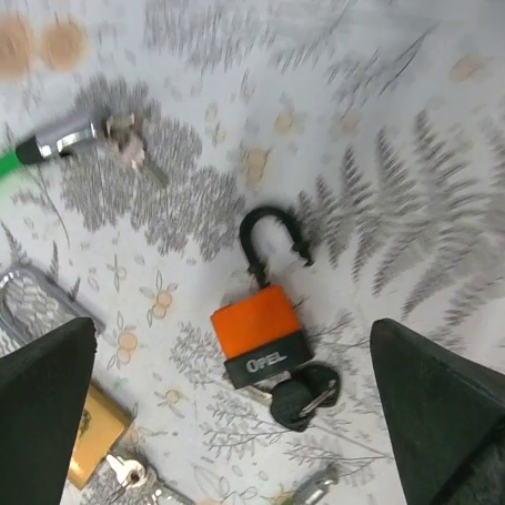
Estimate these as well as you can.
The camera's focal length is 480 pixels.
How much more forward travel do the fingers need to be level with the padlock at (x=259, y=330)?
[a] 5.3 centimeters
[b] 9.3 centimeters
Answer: [a] 5.3 centimeters
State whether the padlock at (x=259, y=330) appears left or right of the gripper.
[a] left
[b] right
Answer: [b] right
